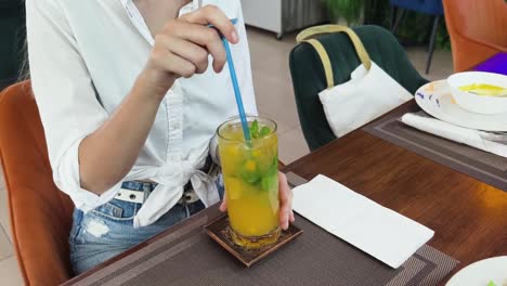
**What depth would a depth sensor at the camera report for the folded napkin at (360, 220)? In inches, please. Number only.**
37.3

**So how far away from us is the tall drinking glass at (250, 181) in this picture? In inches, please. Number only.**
35.1

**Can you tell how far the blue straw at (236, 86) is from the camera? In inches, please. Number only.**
34.7

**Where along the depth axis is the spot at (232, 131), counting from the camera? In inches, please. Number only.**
36.0

